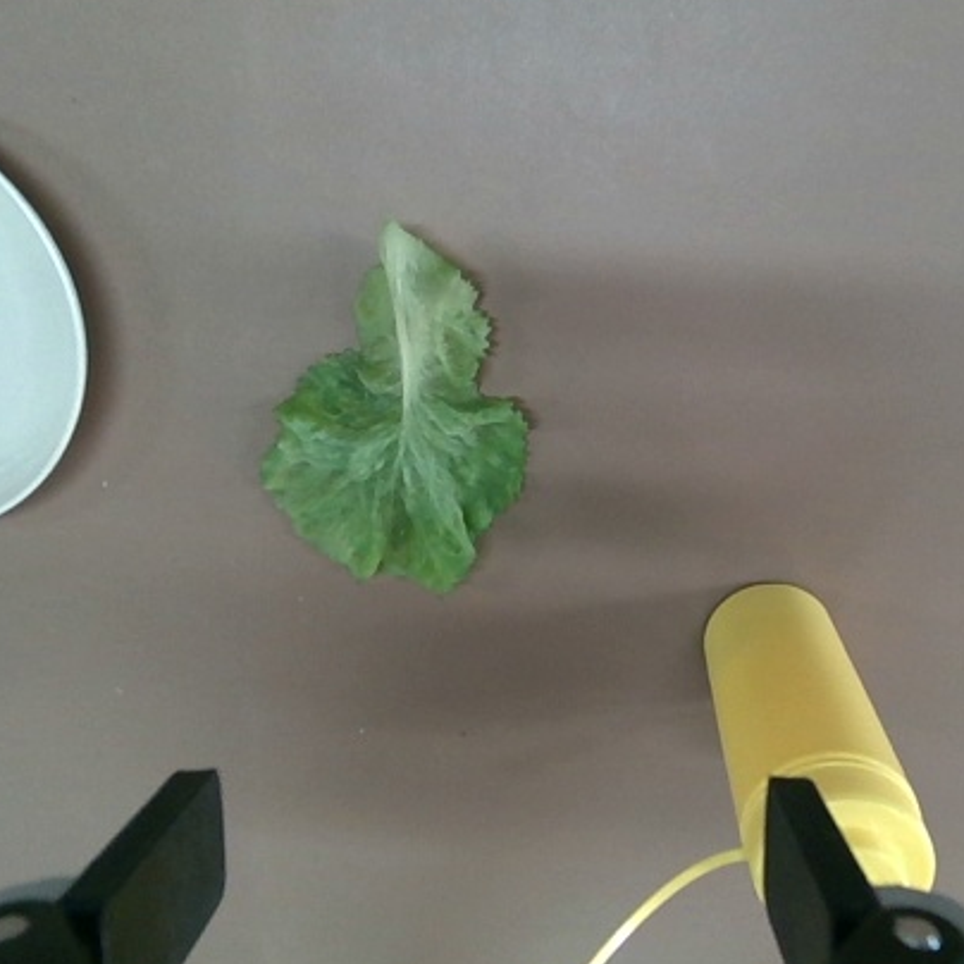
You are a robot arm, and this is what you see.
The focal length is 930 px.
Prompt: How wide do my fingers need to spread to hold the leaf in cm? Tell me briefly.
Response: The width across the leaf works out to 11.3 centimeters.

Prompt: how far apart the leaf at 392,466 and the yellow squeeze bottle at 788,697
(in cm) Answer in a sentence.
Response: Measured point to point, the leaf at 392,466 and the yellow squeeze bottle at 788,697 are 20.2 centimeters apart.

Prompt: Which object, the yellow squeeze bottle at 788,697 or the leaf, has more distance to the camera? Answer in a sentence.
Response: Of the yellow squeeze bottle at 788,697 and the leaf, the one farther from the camera is the leaf.

